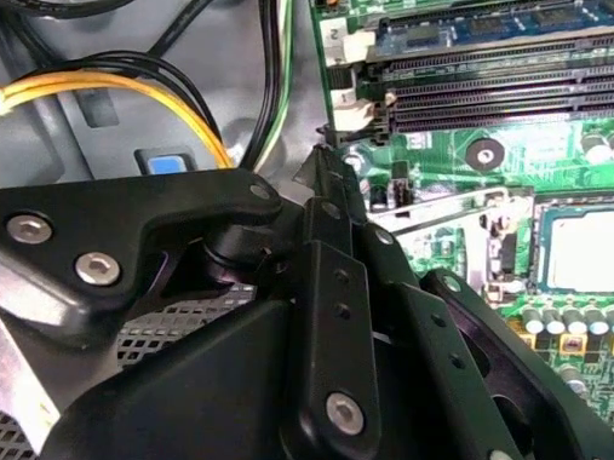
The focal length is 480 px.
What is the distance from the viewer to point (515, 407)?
0.328 ft

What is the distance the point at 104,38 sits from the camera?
6.56 inches

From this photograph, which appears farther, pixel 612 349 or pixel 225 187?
pixel 612 349

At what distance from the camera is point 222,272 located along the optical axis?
0.110 meters

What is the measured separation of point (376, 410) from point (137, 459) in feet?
0.108

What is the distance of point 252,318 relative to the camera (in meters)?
0.081

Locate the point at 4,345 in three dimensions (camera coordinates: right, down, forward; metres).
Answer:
(-0.043, 0.016, 0.066)

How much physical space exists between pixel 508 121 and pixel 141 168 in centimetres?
14.1

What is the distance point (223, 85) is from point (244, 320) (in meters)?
0.114

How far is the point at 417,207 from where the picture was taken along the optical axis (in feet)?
0.557

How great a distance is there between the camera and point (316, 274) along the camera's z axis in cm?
9.1

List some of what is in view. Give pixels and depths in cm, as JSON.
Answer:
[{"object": "cpu", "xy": [610, 245], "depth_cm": 16.1}]

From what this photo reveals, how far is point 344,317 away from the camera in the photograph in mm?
85

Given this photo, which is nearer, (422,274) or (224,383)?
(224,383)

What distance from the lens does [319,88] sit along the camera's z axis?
0.535ft

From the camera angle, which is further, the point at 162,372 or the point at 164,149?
the point at 164,149

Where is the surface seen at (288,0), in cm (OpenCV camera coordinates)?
(-0.5, -6.6, 13.4)

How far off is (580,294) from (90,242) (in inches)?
6.92
